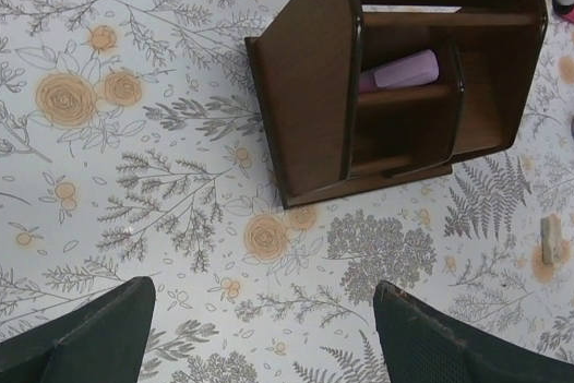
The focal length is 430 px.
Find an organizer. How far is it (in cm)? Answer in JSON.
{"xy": [339, 142], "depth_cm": 27.9}
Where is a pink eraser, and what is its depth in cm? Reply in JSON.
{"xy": [417, 69], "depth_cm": 30.9}
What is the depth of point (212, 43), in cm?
35.3
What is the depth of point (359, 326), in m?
0.394
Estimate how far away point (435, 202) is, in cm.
44.4
